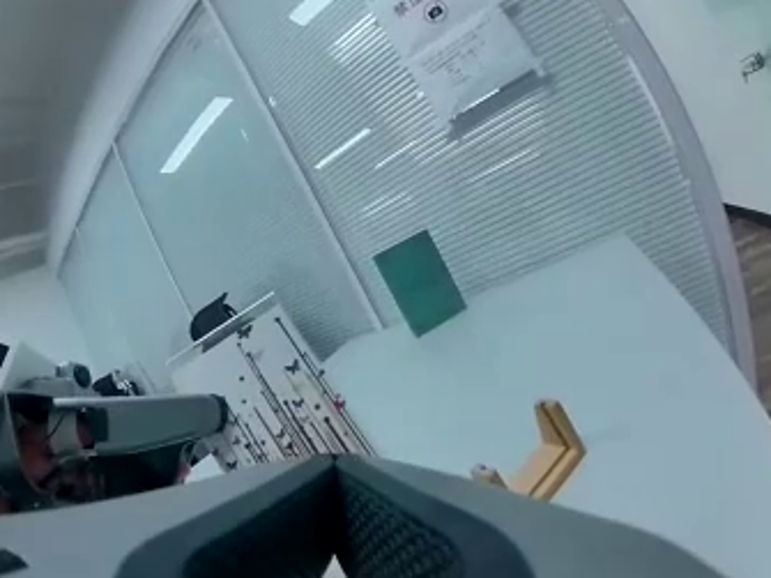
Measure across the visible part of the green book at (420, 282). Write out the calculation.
True span ~ 17.0 cm
Edges: (394, 297), (447, 269)
Span in the image = sqrt((447 - 394)**2 + (297 - 269)**2) = 60 px
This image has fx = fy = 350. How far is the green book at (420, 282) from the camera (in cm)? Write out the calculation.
Depth = focal length * true span / span in the image = 350 * 17.0 / 60 = 99.2 cm
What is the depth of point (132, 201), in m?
1.927
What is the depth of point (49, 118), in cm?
229.9
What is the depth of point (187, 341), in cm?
203.9
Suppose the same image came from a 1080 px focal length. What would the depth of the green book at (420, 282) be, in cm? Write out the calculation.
Depth = focal length * true span / span in the image = 1080 * 17.0 / 60 = 306.0 cm
